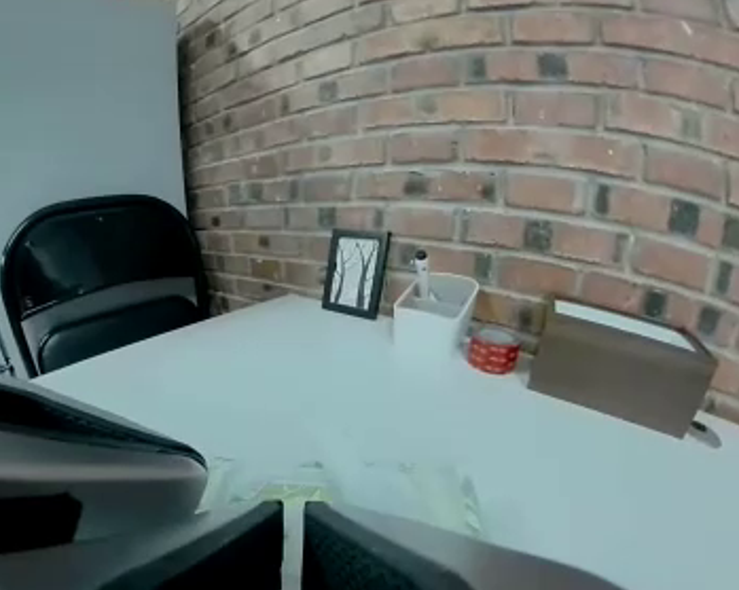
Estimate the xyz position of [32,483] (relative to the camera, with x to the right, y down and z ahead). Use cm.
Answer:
(-6.9, 3.7, 3.5)

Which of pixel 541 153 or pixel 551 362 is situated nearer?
pixel 551 362

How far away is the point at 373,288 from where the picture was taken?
0.559 meters

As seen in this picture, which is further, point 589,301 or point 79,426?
point 589,301

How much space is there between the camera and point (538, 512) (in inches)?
7.79

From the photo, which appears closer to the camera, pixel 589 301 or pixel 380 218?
pixel 589 301

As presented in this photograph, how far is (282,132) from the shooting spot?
0.619 m

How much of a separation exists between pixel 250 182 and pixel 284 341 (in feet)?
1.411

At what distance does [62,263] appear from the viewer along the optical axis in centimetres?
43.5

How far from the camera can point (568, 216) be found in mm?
424

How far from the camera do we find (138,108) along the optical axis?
567 mm

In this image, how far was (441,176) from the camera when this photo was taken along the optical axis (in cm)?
49.8

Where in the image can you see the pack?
(367, 493)

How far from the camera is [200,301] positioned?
2.426 feet

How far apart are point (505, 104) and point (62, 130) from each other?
2.532 feet

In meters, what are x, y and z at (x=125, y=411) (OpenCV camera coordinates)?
(-0.253, 0.117, 0.257)

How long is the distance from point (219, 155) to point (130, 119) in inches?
8.94
